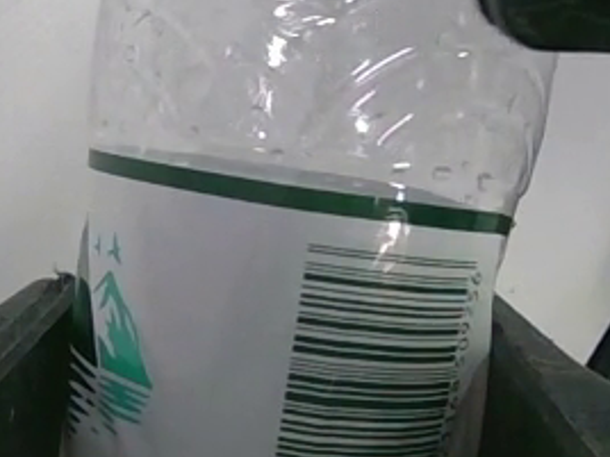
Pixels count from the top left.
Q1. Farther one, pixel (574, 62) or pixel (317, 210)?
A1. pixel (574, 62)

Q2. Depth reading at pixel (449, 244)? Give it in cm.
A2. around 10.8 cm

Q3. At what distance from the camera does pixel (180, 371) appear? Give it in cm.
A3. around 10.6 cm

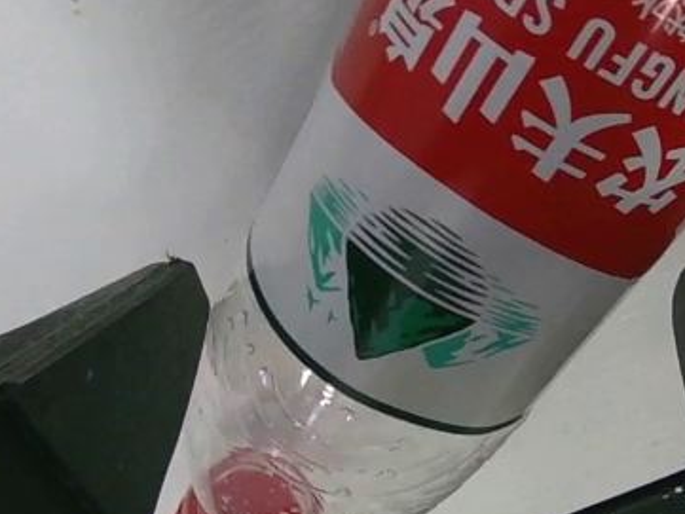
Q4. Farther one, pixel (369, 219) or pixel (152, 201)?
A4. pixel (152, 201)

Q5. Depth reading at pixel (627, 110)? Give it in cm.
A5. around 9.4 cm

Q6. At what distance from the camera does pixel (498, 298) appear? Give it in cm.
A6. around 11.2 cm

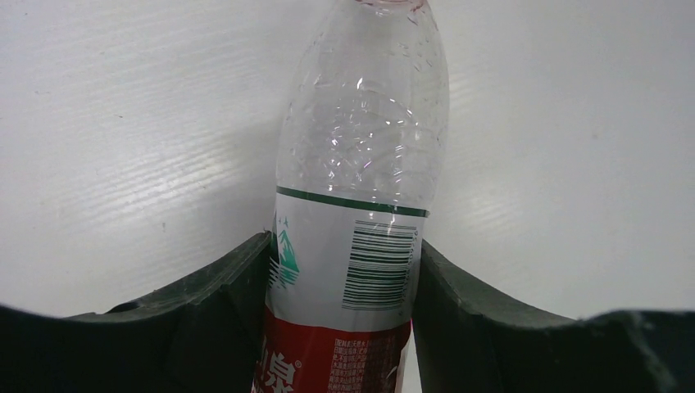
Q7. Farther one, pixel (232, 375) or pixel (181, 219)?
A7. pixel (181, 219)

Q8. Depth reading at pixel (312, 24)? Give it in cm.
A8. around 17.7 cm

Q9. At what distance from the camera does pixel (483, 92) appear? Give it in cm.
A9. around 20.3 cm

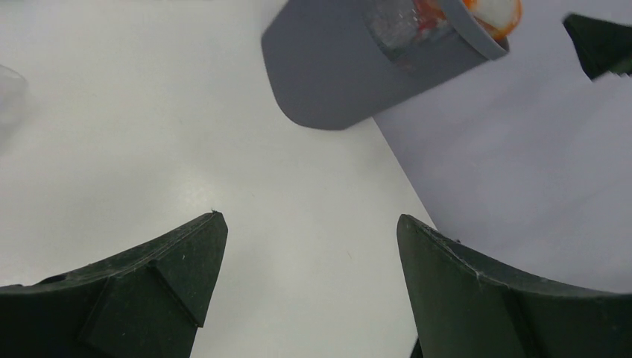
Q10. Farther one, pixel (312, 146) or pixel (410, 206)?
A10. pixel (410, 206)

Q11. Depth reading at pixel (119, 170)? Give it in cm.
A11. around 33.7 cm

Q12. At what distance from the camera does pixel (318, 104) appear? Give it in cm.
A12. around 51.5 cm

